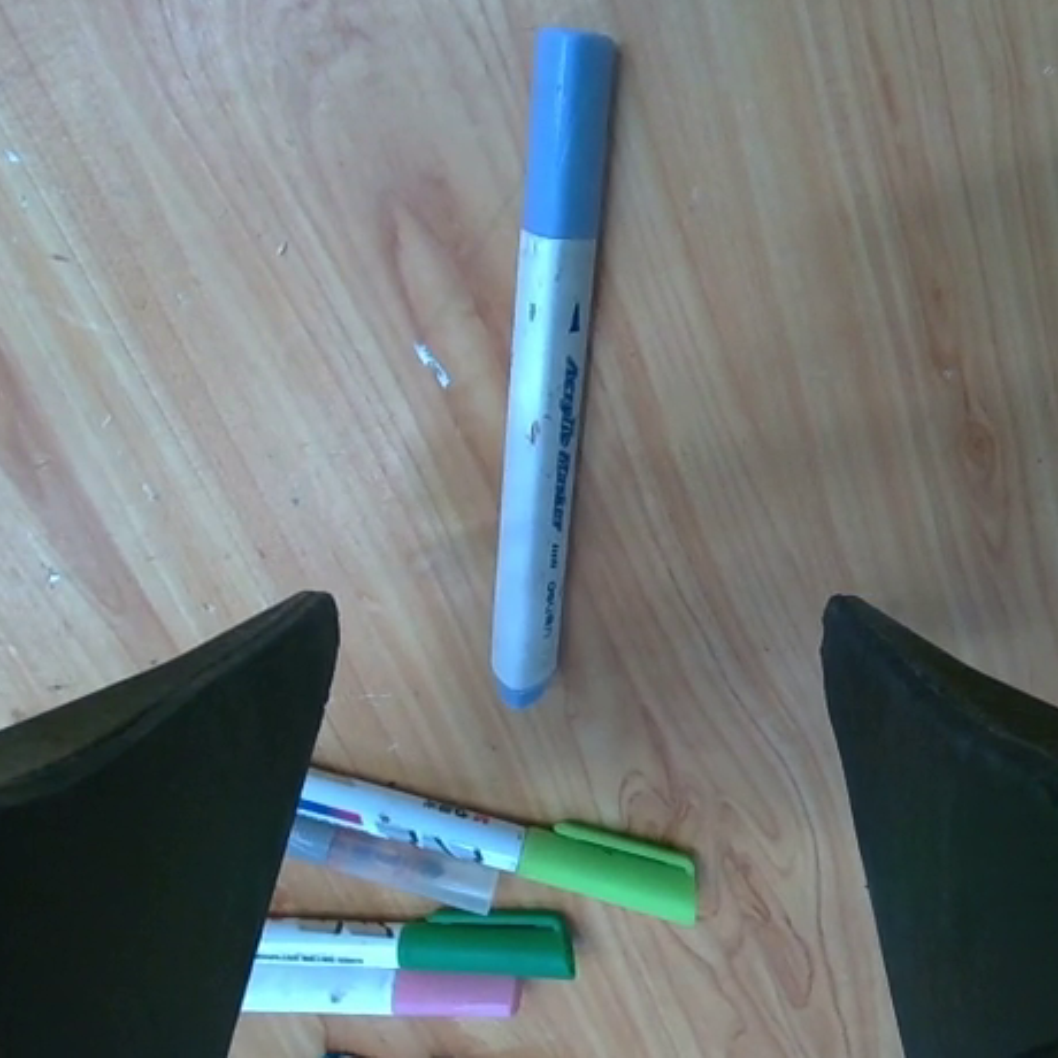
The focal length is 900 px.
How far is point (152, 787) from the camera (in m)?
0.091
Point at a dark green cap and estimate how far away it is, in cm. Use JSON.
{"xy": [486, 951], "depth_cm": 20.9}
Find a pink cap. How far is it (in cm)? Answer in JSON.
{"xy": [451, 997], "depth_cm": 21.6}
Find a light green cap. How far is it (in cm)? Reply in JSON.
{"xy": [606, 868], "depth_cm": 19.8}
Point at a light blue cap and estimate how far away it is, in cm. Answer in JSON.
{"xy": [569, 97], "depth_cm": 13.6}
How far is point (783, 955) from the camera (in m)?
0.216
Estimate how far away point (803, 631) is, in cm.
18.0
